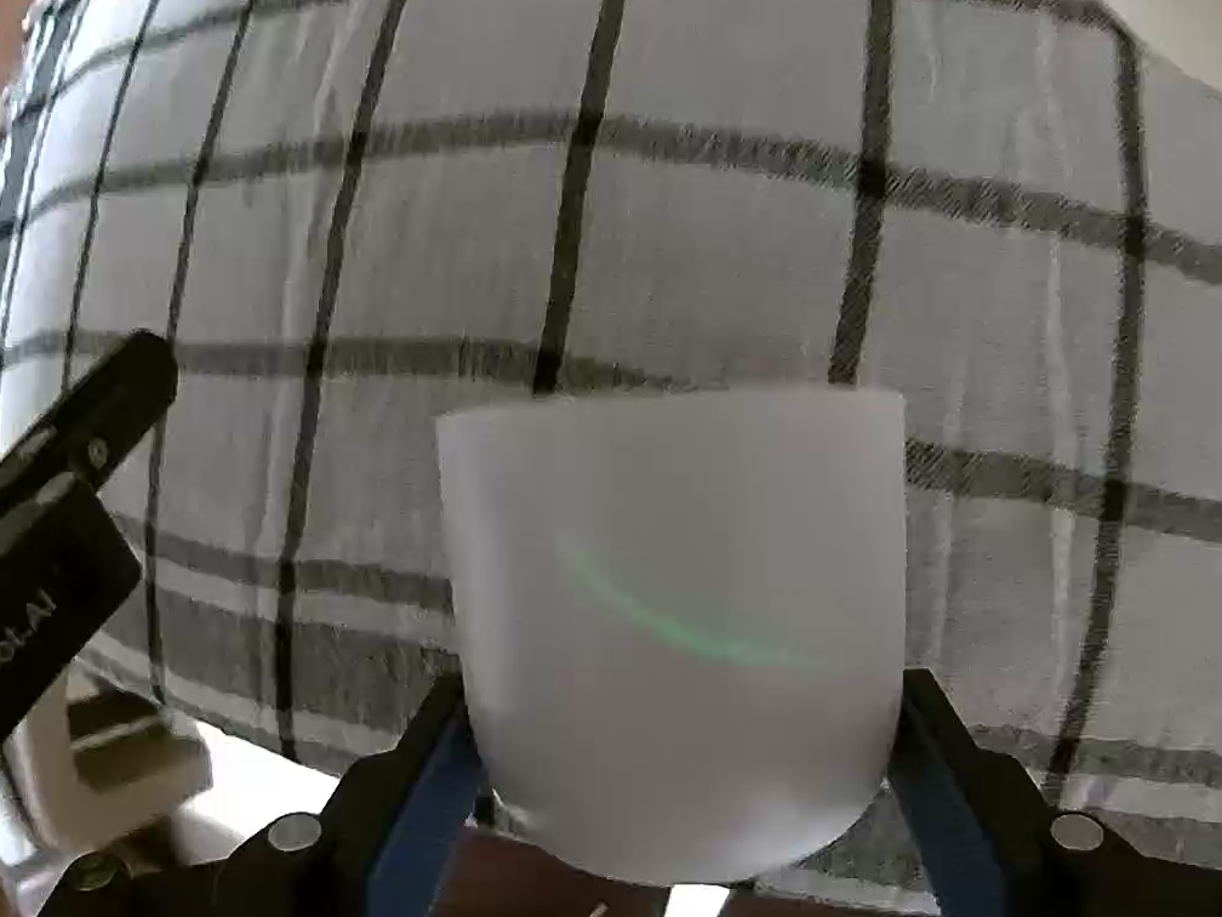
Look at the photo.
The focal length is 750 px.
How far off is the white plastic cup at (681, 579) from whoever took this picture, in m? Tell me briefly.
0.085 meters from the camera.
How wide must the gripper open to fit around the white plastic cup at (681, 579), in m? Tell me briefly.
The white plastic cup at (681, 579): about 0.060 meters.
